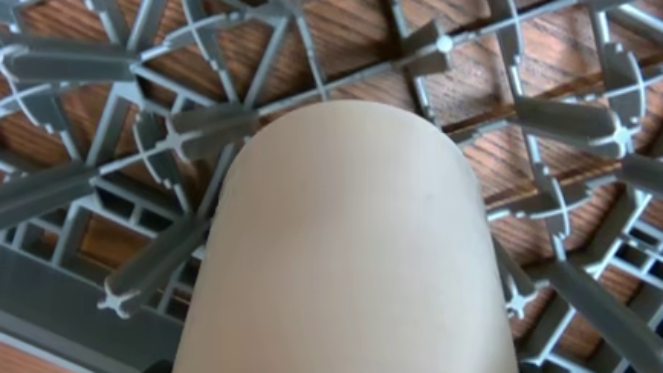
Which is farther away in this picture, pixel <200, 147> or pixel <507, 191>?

Pixel <507, 191>

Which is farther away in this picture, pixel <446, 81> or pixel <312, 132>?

Pixel <446, 81>

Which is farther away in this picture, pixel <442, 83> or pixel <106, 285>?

Pixel <442, 83>

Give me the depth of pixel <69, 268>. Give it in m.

Around 0.23 m

